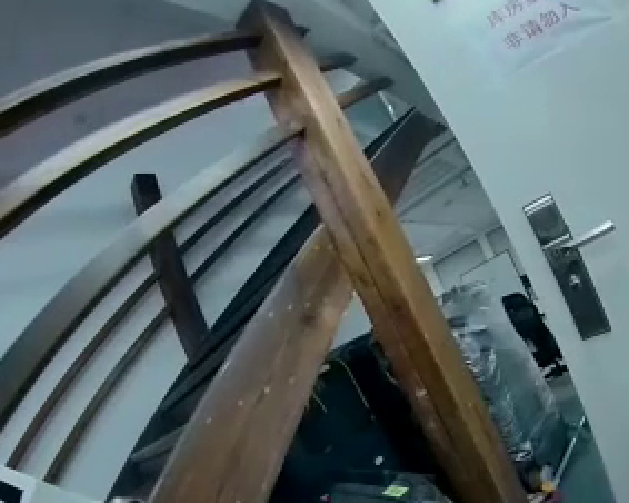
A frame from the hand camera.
Q: which of the surface at (478, 41) and the surface at (378, 101) does the camera see from farther away
A: surface at (378, 101)
Q: Seen from the camera, which is farther off, the lock plate at (583, 292) or the surface at (358, 419)?
A: surface at (358, 419)
Q: the depth at the surface at (510, 337), in cm? Leave out the unit.
A: 140.6
Q: For this image, determine the depth of the surface at (550, 172). Answer in cm. Leave out the unit.
A: 62.5
Q: Give me the range from the camera to the surface at (390, 497). Answer in cm. Leave out the unit.
A: 57.0
